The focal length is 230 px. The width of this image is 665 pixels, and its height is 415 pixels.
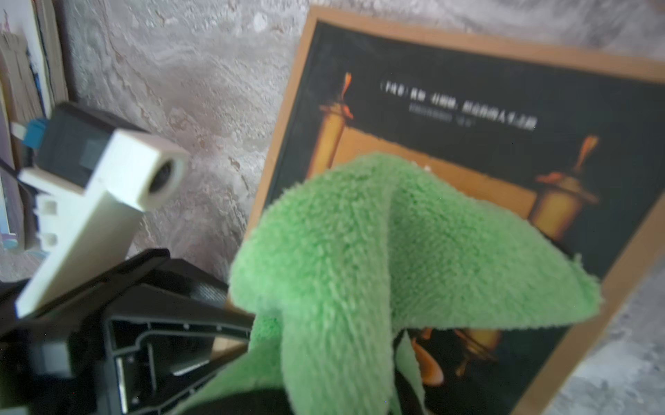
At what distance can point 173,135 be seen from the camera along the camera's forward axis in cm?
18.6

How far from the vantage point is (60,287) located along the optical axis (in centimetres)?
11.3

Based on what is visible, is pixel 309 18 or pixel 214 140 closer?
pixel 309 18

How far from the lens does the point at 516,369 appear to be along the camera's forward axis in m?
0.10

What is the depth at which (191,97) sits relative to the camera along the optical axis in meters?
0.17

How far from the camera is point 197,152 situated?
0.18m

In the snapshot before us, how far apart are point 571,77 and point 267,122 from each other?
0.477ft

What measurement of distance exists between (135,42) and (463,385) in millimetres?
317

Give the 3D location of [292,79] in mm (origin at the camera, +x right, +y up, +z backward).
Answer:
(-22, 67, -133)

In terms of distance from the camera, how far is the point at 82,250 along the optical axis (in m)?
0.11

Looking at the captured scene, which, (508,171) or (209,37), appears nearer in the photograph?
(508,171)

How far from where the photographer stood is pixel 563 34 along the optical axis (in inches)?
3.62

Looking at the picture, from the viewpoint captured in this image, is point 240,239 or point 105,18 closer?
point 240,239

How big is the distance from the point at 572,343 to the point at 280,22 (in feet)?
0.68

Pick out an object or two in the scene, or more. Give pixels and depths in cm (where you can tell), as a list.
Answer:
- cloth (359, 234)
- cover (468, 108): 10.0 cm

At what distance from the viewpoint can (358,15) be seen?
116 millimetres

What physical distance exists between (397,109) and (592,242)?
0.291ft

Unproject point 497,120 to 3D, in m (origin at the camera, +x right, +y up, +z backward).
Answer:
(0.069, 0.033, -0.096)
